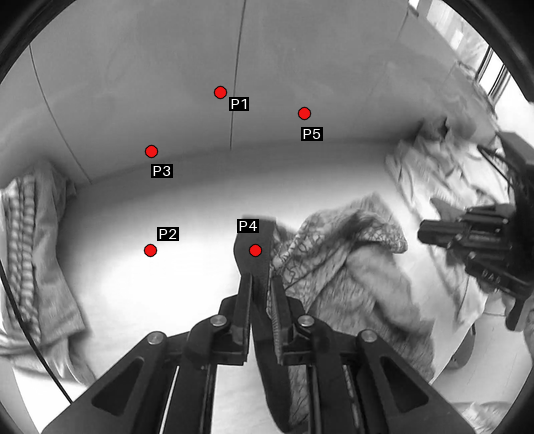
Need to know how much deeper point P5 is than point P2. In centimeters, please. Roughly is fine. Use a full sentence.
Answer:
The depth gap between point P2 and the farther point P5 is 6 centimeters.
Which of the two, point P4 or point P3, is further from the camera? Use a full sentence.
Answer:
Of point P4 and point P3, the more remote from the camera is point P3.
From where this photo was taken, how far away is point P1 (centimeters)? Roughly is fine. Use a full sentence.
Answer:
The distance from the camera to point P1 is 17 centimeters.
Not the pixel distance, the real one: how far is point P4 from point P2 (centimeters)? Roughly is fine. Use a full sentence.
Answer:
In the real scene, point P4 and point P2 are separated by 11 centimeters, point to point.
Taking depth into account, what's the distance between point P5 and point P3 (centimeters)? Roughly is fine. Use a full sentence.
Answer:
Measured point to point, point P5 and point P3 are 19 centimeters apart.
